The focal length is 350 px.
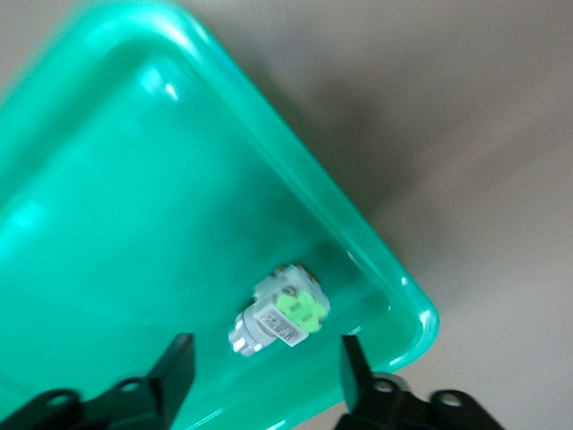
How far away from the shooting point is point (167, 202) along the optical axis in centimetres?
20.7

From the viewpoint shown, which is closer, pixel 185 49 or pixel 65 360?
pixel 185 49

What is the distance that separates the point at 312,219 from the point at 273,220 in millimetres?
25

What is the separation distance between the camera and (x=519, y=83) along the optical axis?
18.6 cm

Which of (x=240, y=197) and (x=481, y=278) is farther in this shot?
(x=481, y=278)

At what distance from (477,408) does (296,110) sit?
0.496ft

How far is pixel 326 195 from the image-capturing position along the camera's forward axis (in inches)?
7.23

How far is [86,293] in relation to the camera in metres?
0.24

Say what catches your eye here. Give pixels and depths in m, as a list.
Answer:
- green tray (107, 207): 0.206 m

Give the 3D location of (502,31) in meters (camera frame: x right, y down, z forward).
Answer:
(0.107, -0.094, 0.173)

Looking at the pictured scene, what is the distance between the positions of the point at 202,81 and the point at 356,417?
0.521 feet

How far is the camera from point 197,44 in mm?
145

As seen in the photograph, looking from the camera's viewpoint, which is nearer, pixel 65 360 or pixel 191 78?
pixel 191 78

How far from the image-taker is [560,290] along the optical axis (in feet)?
0.85

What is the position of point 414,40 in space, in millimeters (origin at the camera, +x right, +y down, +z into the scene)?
(63, -89, 173)

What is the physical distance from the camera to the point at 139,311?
9.79 inches

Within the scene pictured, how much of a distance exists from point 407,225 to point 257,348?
0.416ft

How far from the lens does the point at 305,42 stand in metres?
0.17
